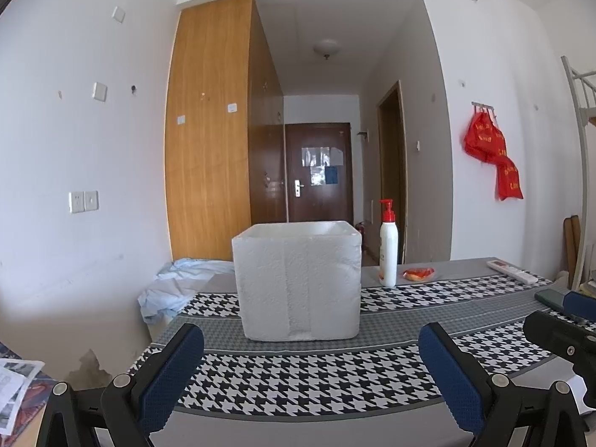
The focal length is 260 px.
Quick check: is the white foam box located at <298, 274> more than 30 centimetres wide? nope
Horizontally in the photo, is the path from the remote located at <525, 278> to the white foam box located at <298, 274> to the right or to the left? left
Would moving the pale blue cloth located at <182, 278> left or right bring it to the horizontal centre of the image? right
